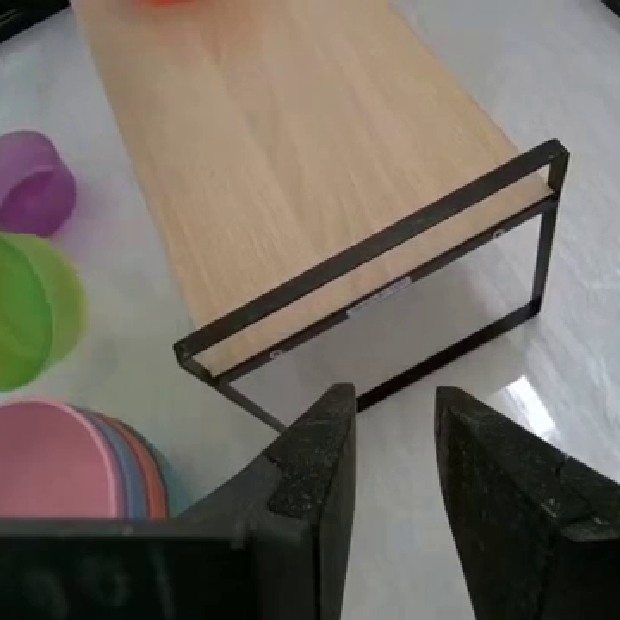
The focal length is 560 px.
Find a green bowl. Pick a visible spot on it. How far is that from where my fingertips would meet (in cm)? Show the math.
Where the fingertips would meet: at (403, 403), depth ≈ 10.9 cm
Green bowl: at (0, 286), depth ≈ 39.3 cm
Forward = object depth − fingertip depth = 39.3 − 10.9 = 28.4 cm
Right of the fingertips ≈ -26.0 cm
Down from the fingertips ≈ -3.4 cm
Total distance = √(forward² + right² + down²) = √(28.4² + (-26.0)² + (-3.4)²) = 38.7 cm
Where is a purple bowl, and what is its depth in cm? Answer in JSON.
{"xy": [16, 174], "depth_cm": 57.2}
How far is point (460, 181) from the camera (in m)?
0.291
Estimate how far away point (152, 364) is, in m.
0.473
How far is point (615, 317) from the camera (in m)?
0.399
